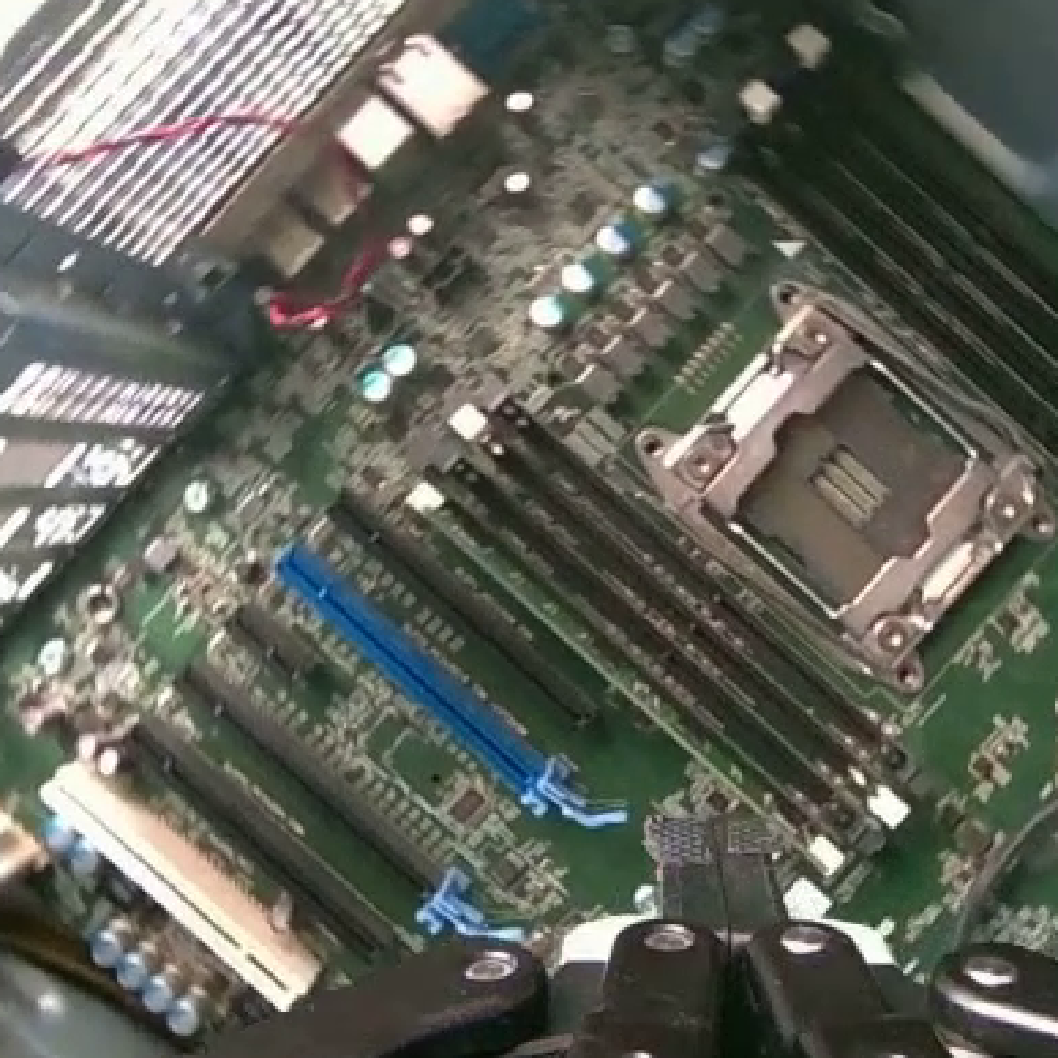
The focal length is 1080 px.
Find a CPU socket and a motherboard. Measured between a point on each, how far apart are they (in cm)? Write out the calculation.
CPU socket: pixel (876, 500), depth ~ 29.6 cm
Motherboard: pixel (726, 473), depth ~ 28.7 cm
Difference in the image plane ~ 4.2 cm
Depth difference = 29.6 - 28.7 = 0.9 cm
Distance = sqrt(difference in the image plane**2 + depth difference**2) = sqrt(4.2**2 + 0.9**2) = 4.3 cm
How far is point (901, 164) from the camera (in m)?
0.297
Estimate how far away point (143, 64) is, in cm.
19.3
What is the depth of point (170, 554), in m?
0.290
